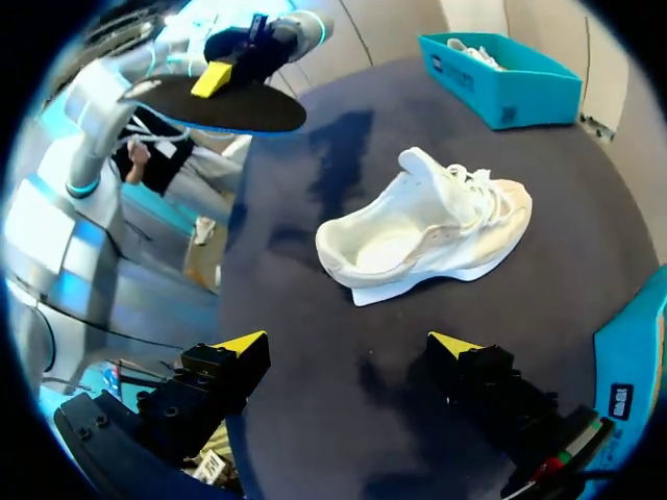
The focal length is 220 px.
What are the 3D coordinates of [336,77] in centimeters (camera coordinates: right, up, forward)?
(-10.2, 154.8, 143.5)

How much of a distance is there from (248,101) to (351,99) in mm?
524

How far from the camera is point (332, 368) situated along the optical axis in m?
0.274

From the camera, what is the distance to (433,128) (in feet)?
1.223

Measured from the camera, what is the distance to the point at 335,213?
0.374 meters

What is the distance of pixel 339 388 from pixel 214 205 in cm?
122.2

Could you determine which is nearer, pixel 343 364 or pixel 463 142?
pixel 343 364

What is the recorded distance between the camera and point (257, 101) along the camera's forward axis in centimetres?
14.3

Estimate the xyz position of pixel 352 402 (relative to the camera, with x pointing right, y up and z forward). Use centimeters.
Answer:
(0.6, -19.5, 24.6)

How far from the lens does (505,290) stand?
0.228 meters

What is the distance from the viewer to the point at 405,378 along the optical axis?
0.237 metres

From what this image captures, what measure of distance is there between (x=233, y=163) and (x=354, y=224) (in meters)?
1.246

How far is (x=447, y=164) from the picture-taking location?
1.082 feet

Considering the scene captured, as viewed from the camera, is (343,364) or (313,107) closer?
(343,364)

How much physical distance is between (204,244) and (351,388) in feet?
7.183

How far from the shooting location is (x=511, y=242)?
8.34 inches

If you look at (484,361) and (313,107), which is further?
(313,107)
